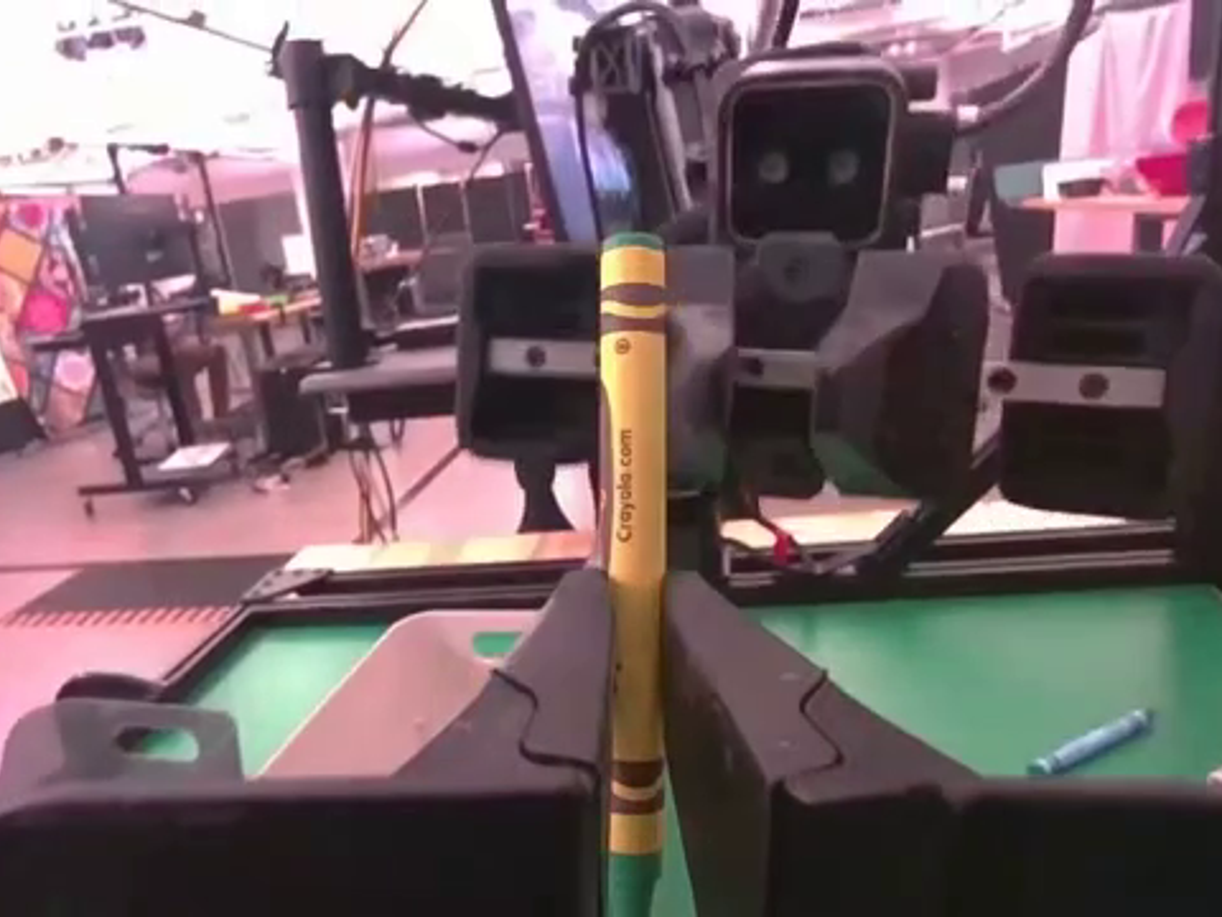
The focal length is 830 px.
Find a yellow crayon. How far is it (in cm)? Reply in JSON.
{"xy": [632, 255], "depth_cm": 10.8}
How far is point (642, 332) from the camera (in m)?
0.11
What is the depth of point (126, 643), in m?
2.62
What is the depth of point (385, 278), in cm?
555.8
